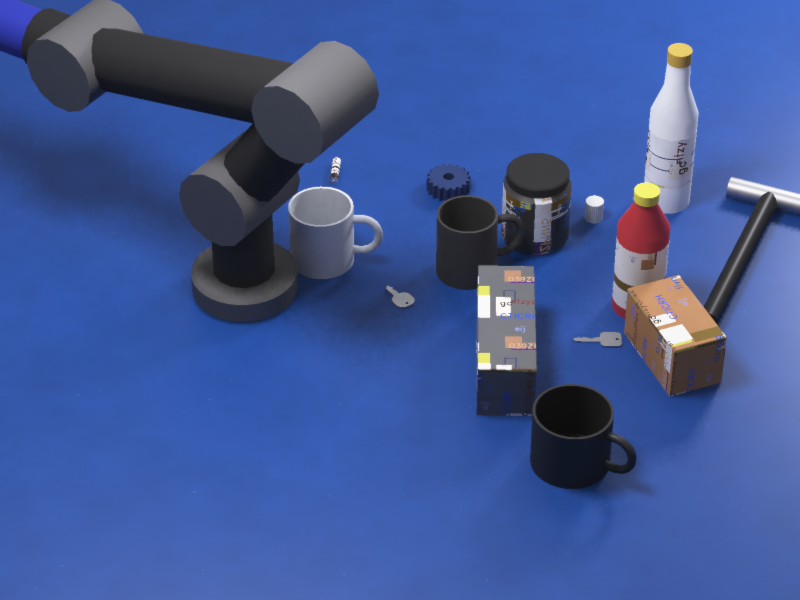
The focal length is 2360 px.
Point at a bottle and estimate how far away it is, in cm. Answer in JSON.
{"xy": [673, 133], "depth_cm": 293.9}
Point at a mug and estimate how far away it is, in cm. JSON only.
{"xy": [575, 437], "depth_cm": 259.0}
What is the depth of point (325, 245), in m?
2.885
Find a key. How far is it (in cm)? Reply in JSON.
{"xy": [604, 340], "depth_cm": 282.6}
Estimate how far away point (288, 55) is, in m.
3.293
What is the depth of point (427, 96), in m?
3.218
